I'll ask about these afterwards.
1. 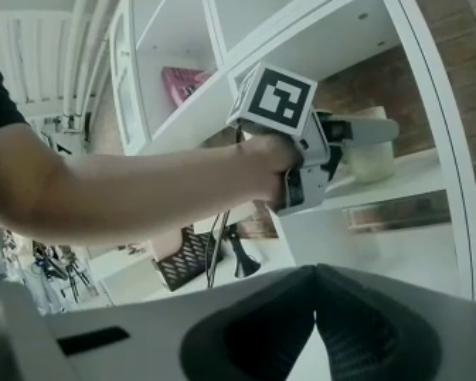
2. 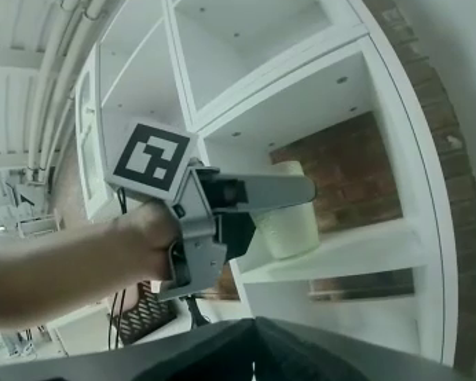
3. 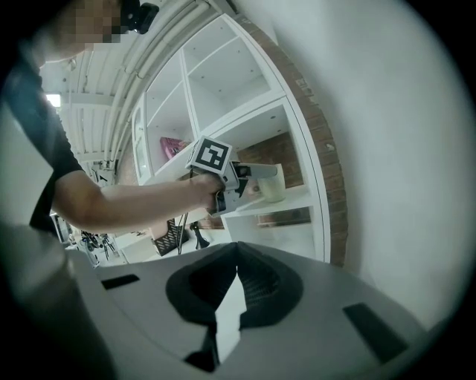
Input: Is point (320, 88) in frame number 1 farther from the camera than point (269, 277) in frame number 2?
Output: Yes
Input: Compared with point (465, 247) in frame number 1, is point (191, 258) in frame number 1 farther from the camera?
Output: Yes
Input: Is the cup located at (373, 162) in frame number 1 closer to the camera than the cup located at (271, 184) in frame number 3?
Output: Yes
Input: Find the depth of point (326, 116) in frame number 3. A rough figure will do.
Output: 351 mm
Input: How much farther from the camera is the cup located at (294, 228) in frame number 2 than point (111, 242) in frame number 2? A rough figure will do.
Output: 57 mm
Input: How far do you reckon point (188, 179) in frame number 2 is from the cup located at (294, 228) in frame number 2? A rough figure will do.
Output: 127 mm
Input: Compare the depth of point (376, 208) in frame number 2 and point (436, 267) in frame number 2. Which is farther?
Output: Point (376, 208) in frame number 2
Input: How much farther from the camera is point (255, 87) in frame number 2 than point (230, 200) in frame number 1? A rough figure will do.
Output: 44 mm
